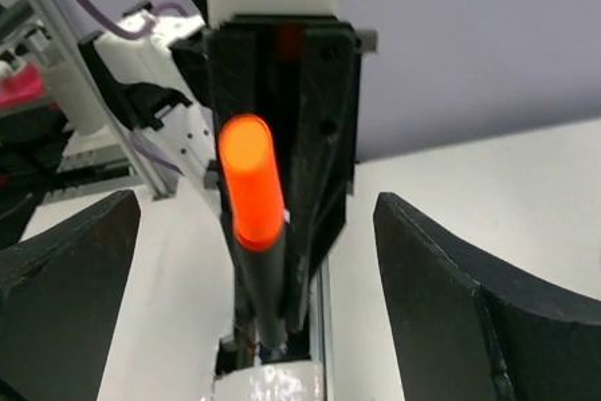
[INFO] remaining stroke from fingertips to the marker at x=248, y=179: 8mm
